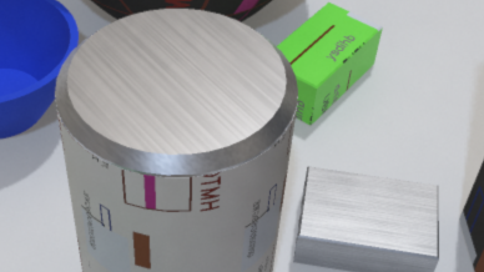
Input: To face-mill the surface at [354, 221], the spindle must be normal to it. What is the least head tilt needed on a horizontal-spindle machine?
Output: about 90 deg
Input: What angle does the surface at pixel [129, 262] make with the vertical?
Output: about 0 deg
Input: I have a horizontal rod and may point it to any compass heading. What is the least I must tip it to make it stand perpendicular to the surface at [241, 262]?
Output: about 0 deg
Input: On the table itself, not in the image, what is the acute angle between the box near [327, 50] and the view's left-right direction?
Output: about 53 deg
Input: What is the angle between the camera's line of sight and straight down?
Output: about 45 deg
